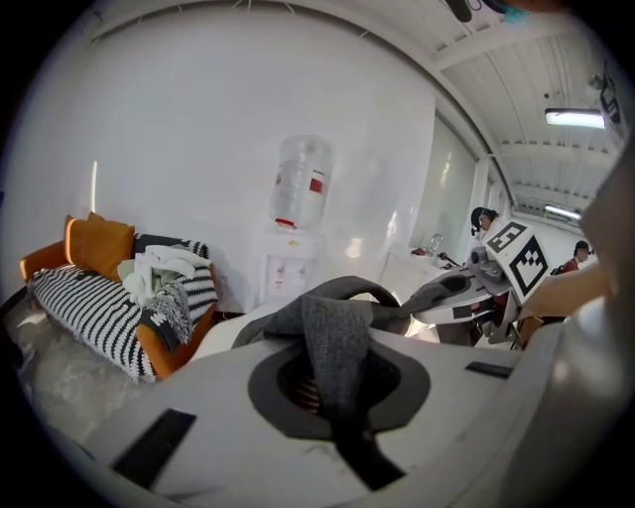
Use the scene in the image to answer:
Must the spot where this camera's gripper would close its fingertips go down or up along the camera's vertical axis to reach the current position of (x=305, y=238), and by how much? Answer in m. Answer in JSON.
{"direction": "up", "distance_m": 0.107}

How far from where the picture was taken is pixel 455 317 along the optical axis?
0.136 metres

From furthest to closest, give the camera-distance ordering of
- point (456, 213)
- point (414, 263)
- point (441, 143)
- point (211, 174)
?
point (456, 213), point (441, 143), point (414, 263), point (211, 174)

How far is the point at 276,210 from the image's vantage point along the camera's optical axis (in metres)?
0.674

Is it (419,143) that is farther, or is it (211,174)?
(419,143)

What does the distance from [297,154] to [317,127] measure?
40.7cm

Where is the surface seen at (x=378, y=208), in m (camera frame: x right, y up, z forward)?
(0.421, 0.321, 1.094)

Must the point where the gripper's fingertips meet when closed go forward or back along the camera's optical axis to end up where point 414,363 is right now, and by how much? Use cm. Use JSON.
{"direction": "back", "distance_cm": 5.2}

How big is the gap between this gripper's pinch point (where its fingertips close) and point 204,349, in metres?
0.671

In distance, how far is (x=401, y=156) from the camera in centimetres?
100.7

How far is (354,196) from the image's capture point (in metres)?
1.004

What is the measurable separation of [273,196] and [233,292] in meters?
0.740

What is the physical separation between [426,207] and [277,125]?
5.123ft

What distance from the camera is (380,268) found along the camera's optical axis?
1.294 meters

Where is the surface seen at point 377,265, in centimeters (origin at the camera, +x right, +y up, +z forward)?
(47.2, -13.3, 127.1)

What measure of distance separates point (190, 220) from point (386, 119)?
1.533 meters

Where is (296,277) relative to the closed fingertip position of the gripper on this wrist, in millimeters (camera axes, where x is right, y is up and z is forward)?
(-149, -84, 633)

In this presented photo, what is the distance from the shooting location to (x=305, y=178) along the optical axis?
2.019ft

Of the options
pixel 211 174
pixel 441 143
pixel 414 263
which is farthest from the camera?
pixel 441 143

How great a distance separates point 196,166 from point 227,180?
214 millimetres

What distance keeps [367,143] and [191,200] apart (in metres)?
1.201

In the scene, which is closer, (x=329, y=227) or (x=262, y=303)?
(x=262, y=303)

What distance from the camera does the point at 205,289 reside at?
2.145 ft

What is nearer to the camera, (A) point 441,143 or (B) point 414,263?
(B) point 414,263

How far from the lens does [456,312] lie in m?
0.139

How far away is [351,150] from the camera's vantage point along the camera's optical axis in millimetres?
888

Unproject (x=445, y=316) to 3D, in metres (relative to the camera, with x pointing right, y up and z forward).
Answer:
(0.152, -0.082, 0.147)
